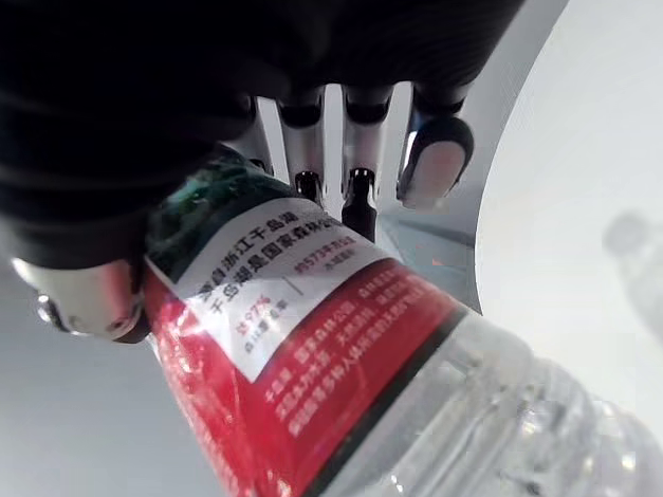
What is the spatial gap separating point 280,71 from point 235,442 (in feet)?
0.221

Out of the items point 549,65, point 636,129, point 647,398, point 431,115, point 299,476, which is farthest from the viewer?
point 549,65

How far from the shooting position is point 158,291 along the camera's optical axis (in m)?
0.076

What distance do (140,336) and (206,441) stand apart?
4.2 cm

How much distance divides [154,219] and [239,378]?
44 mm

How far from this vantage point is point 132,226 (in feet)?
0.214

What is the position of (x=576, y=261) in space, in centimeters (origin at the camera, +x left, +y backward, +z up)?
(-22.3, -29.7, -1.2)

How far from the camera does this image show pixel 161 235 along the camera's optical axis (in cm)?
7.7

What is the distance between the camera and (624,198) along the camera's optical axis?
262 millimetres

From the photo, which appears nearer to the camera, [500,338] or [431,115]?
[500,338]

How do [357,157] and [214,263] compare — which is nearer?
[214,263]

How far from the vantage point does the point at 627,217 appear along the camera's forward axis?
0.253 m

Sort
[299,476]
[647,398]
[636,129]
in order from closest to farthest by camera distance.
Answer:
[299,476] < [647,398] < [636,129]

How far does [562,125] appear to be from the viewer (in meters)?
0.379

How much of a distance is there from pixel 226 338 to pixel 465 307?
0.051 m

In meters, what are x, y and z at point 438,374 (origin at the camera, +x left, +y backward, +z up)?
(-0.019, -0.056, -0.022)

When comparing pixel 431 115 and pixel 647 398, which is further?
pixel 647 398

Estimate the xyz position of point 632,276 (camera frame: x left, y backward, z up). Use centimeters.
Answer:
(-21.8, -23.5, -2.0)

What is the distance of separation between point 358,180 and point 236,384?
3.64 inches

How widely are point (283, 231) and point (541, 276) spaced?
35.6 cm

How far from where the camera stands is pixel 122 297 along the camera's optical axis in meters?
0.077

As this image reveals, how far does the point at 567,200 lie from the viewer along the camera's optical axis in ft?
1.100

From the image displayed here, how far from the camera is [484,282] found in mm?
471
